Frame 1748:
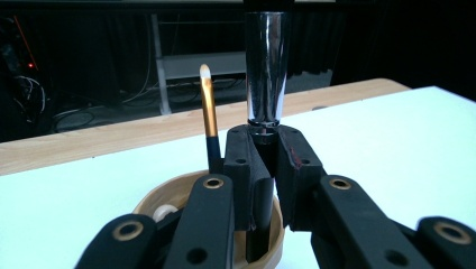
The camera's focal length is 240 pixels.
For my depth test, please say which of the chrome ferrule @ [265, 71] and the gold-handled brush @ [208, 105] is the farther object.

the gold-handled brush

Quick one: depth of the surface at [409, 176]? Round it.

0.26 m

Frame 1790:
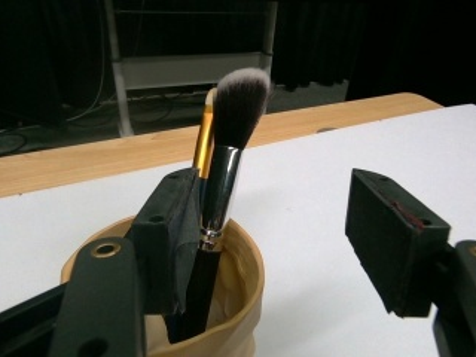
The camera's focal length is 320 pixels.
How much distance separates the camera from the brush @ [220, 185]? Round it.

0.13 m

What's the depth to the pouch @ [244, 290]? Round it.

0.14 m

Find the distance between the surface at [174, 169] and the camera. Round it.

0.31 m

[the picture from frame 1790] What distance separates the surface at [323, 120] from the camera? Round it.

0.45 m

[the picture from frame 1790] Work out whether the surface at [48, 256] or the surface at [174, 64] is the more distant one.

the surface at [174, 64]

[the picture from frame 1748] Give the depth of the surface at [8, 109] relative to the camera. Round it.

1.07 m

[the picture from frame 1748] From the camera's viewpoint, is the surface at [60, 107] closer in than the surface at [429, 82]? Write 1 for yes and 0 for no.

0

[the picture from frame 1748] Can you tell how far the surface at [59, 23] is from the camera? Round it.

1.24 m

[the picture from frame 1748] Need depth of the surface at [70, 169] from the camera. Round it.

0.25 m

